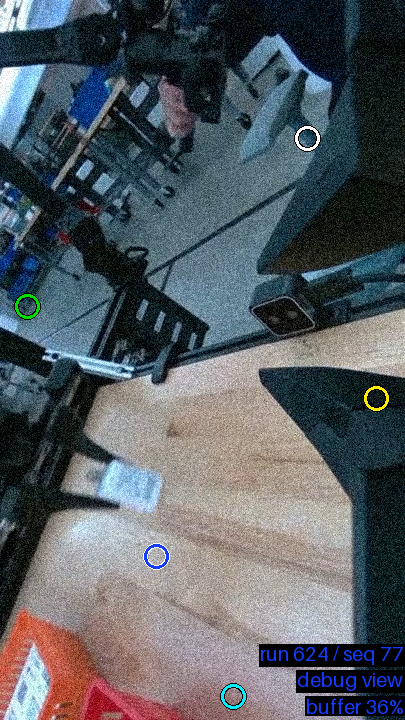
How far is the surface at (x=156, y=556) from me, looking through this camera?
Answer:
Approximately 13.2 inches.
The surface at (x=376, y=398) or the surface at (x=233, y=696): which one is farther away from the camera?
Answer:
The more distant is the surface at (x=233, y=696).
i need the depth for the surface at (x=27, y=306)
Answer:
It's roughly 245.3 inches from the lens.
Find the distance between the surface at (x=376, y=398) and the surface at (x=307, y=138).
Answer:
Roughly 39.7 inches.
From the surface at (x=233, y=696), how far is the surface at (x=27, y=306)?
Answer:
269.4 inches
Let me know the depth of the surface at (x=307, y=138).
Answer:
The surface at (x=307, y=138) sits about 34.8 inches away.
